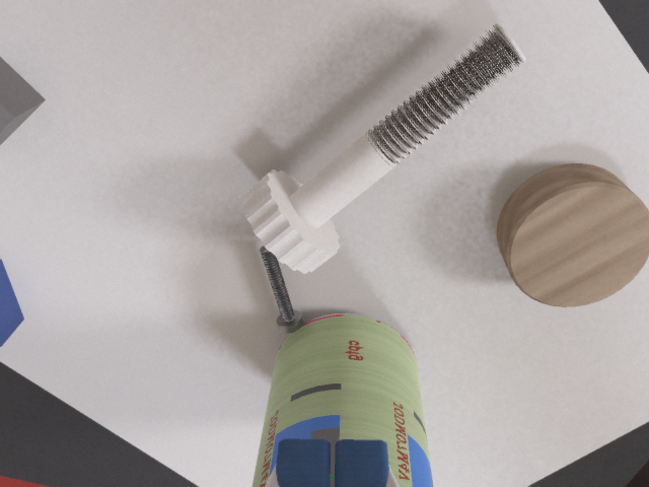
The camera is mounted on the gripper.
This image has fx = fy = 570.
- Would the cylinder at <574, 235> be more than 20in from the camera in this shot?
- No.
- In this picture, how far from the camera is the can at <347, 395>?
- Somewhere near 8.1in.
- Of the two, the point at <634, 350> and the bolt at <367, 159>, which is closest to the camera?
- Should be the bolt at <367, 159>.
- Assess if the point at <262, 237> is at a larger distance from the camera than the point at <588, 311>.
- No.
- Camera-to-point at <38, 474> range?
- 12.5in, roughly.
- camera to the point at <117, 45> distance pls
- It's about 8.0in away.
- distance camera the point at <225, 360>
- The depth is 10.7in.
- depth of the point at <95, 372>
- The depth is 11.0in.
